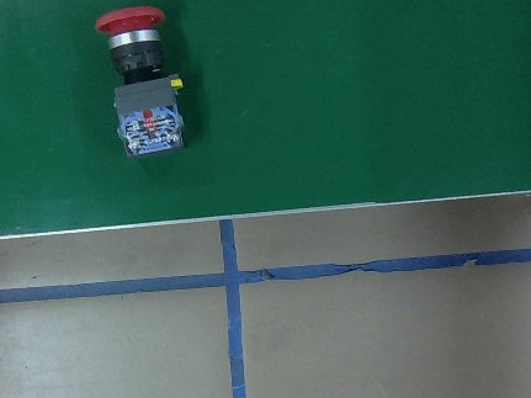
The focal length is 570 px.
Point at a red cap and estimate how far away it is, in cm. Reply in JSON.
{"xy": [116, 22], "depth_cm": 31.1}
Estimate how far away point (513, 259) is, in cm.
42.5
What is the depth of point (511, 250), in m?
0.424
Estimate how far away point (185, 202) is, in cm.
34.7
